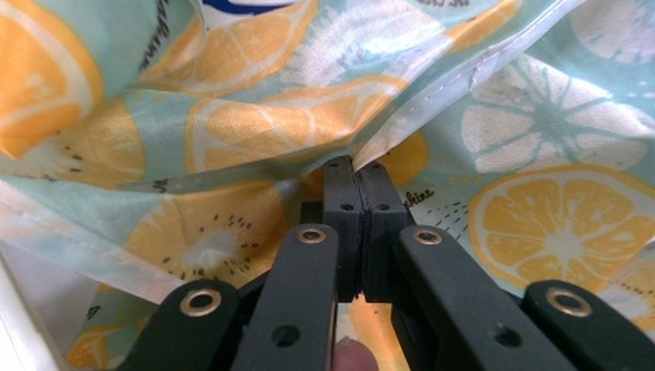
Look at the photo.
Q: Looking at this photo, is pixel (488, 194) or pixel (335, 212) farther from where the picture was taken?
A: pixel (488, 194)
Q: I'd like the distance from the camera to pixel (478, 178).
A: roughly 12.4 centimetres
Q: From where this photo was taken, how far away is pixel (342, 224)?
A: roughly 8.3 centimetres
